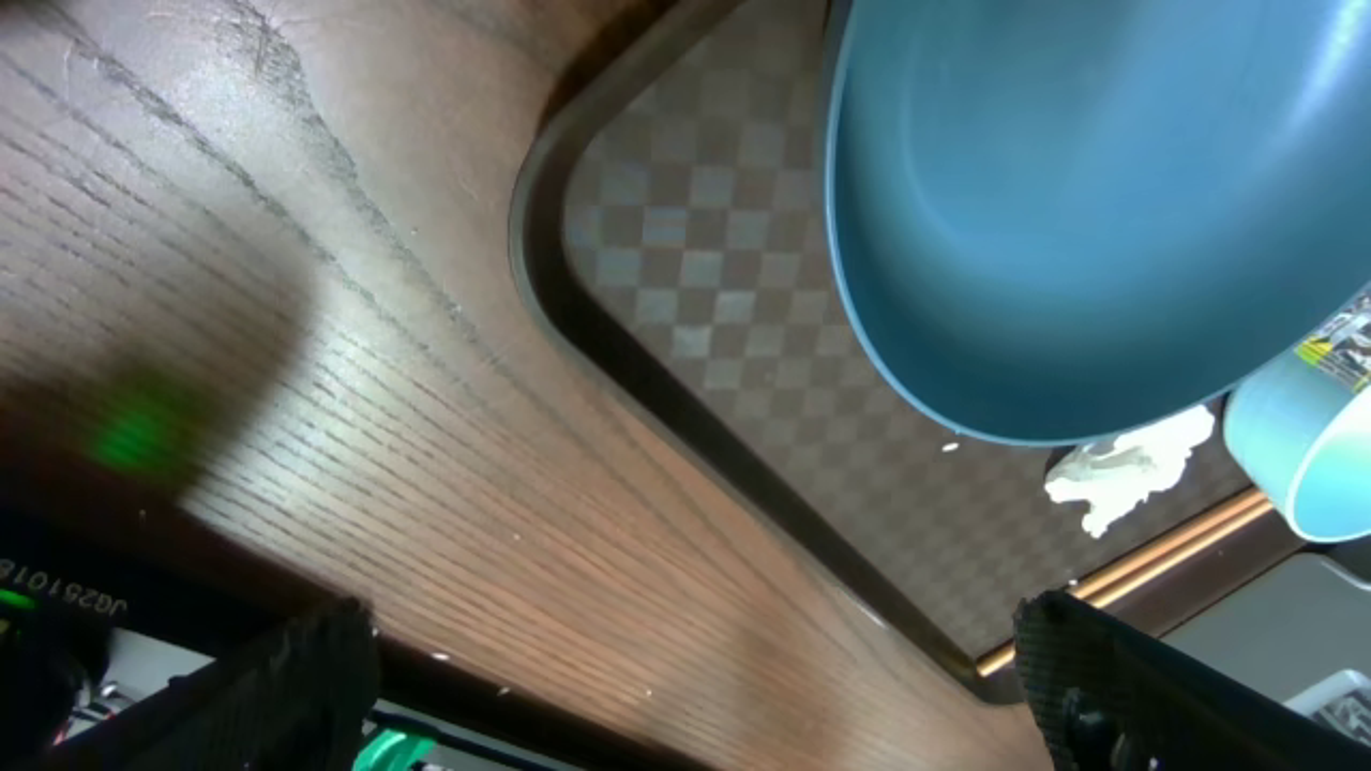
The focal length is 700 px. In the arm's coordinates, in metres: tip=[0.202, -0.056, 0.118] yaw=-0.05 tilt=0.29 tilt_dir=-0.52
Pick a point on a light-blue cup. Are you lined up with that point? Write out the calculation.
Light-blue cup: pixel (1297, 425)
Going straight down, the gripper lands at: (572, 263)
Error right in the picture ≈ 0.251 m
Error up in the picture ≈ -0.067 m
Picture right, in the arm's axes = (cos(yaw), sin(yaw)) = (cos(-0.05), sin(-0.05)) = (0.999, -0.050)
Picture up, in the arm's axes = (-sin(yaw), cos(yaw)) = (0.050, 0.999)
Move = error right × picture right + error up × picture up = 0.251 × (0.999, -0.050) + (-0.067) × (0.050, 0.999) = (0.247, -0.079) m
Target = tip + move = (0.202, -0.056) + (0.247, -0.079) = (0.449, -0.135) m
Length of the move = √(0.247² + (-0.079)²) = 0.259 m
Lined up (within 0.02 m)? 0.259 ≥ 0.02, so no
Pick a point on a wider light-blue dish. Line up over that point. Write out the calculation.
Wider light-blue dish: pixel (1097, 157)
Going straight down, the gripper lands at: (572, 263)
Error right in the picture ≈ 0.165 m
Error up in the picture ≈ 0.022 m
Picture right, in the arm's axes = (cos(yaw), sin(yaw)) = (cos(-0.05), sin(-0.05)) = (0.999, -0.050)
Picture up, in the arm's axes = (-sin(yaw), cos(yaw)) = (0.050, 0.999)
Move = error right × picture right + error up × picture up = 0.165 × (0.999, -0.050) + 0.022 × (0.050, 0.999) = (0.166, 0.014) m
Target = tip + move = (0.202, -0.056) + (0.166, 0.014) = (0.368, -0.042) m
Length of the move = √(0.166² + 0.014²) = 0.167 m
Lined up before the move (within 0.02 m)? 0.167 ≥ 0.02, so no
